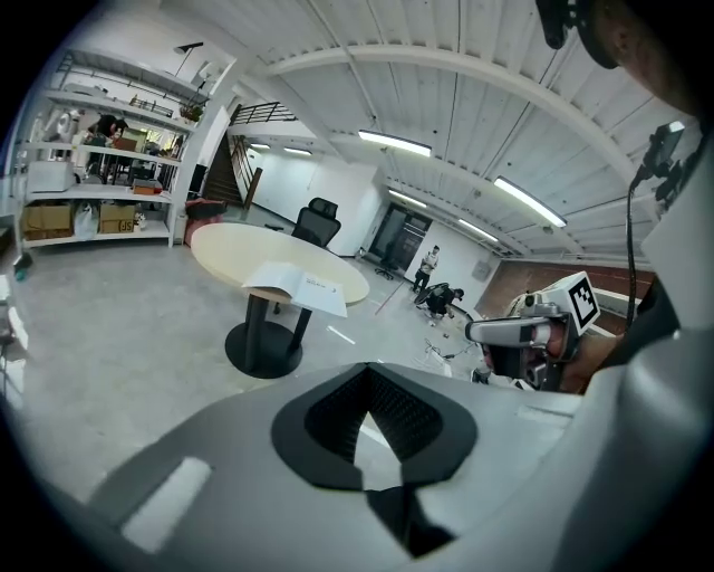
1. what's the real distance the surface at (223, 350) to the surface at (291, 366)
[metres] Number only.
0.47
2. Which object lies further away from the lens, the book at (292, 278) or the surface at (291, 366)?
surface at (291, 366)
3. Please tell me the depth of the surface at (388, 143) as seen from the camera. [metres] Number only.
2.11
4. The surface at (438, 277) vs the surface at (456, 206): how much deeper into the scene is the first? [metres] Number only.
1.54
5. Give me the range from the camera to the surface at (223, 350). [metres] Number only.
0.89
